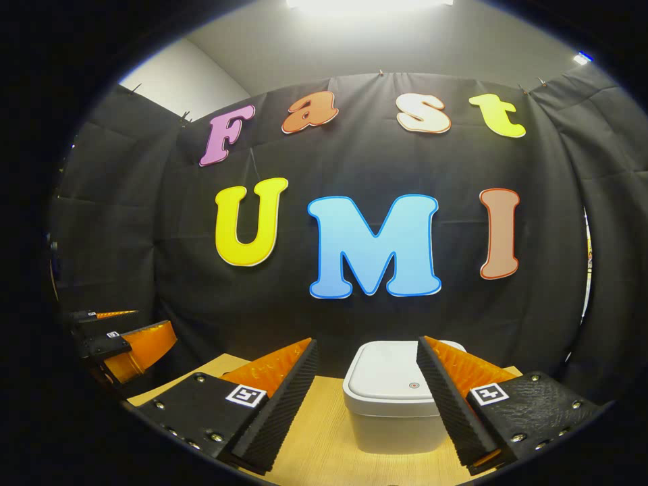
From the lens, the surface at (435, 181) is about twenty inches away.
Straight-line distance, the surface at (511, 113) to the surface at (225, 359): sixty-two inches.
Along the camera's viewing axis, the surface at (505, 345) is seventeen inches out.
The actual distance between the surface at (343, 178) and the surface at (435, 181) is close to ten inches.
Along the camera's viewing axis, the surface at (225, 359) is twenty-six inches out.
The estimated depth of the surface at (376, 92) from the camera is twenty-four inches.
